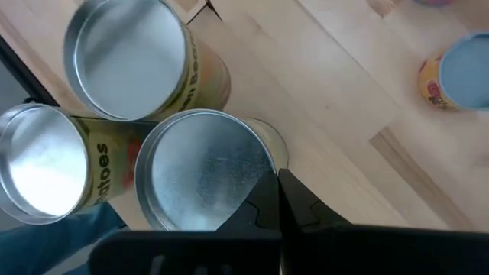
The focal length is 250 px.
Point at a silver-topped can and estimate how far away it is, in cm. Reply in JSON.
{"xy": [69, 155], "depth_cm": 13.5}
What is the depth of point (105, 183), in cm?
14.6
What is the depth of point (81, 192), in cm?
13.2
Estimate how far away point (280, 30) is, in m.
0.25
